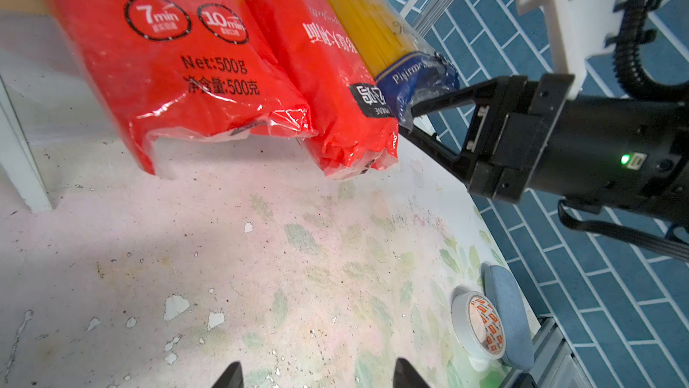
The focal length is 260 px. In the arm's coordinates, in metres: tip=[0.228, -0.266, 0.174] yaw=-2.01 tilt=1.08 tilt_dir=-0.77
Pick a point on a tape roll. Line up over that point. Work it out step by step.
Tape roll: at (483, 340)
Spot straight below the gripper: (218, 369)
Offset right in the picture ≈ 0.391 m
Offset up in the picture ≈ 0.037 m
Picture right, in the arm's axes = (cos(yaw), sin(yaw)) = (cos(-2.01), sin(-2.01)) = (-0.425, -0.905)
Picture up, in the arm's axes = (-sin(yaw), cos(yaw)) = (0.905, -0.425)
Move = offset right × picture right + offset up × picture up = 0.391 × (-0.425, -0.905) + 0.037 × (0.905, -0.425) = (-0.133, -0.370) m
Target = tip + move = (0.228, -0.266) + (-0.133, -0.370) = (0.095, -0.636) m
Distance to move = √((-0.133)² + (-0.370)²) = 0.393 m
Lined up to begin with (within 0.02 m)? 0.393 ≥ 0.02, so no
